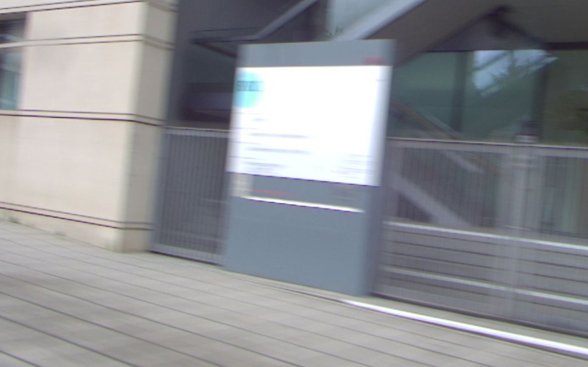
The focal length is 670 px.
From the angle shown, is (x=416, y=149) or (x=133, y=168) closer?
(x=416, y=149)

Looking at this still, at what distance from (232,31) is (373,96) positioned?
7.36 meters

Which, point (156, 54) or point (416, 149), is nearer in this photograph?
point (416, 149)

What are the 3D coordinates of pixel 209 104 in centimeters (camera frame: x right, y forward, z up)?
(-159, 1304, 147)

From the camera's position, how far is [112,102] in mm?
10835

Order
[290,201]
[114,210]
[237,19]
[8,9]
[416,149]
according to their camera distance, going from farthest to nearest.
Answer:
[237,19]
[8,9]
[114,210]
[290,201]
[416,149]

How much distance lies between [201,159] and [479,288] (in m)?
4.61

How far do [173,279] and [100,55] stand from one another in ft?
14.4

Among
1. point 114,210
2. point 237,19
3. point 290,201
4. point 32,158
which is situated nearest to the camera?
point 290,201

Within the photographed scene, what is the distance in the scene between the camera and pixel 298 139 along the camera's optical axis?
902cm

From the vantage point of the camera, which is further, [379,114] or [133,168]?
[133,168]

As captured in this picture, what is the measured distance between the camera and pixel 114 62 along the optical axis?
35.9 ft

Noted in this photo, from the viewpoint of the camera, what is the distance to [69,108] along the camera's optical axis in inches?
453

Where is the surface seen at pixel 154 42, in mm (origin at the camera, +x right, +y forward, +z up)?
(-2168, 10769, 2141)

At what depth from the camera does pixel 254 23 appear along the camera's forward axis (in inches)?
611

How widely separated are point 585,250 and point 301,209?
446cm

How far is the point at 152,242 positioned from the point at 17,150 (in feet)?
10.8

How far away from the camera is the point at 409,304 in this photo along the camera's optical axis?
8.08 m

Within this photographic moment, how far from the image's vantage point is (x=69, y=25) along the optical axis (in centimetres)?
1168

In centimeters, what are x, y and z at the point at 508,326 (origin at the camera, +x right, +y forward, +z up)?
(241, 722, -154)

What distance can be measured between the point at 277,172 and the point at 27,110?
544 centimetres

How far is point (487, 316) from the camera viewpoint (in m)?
7.67

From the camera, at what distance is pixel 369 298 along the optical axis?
826 cm
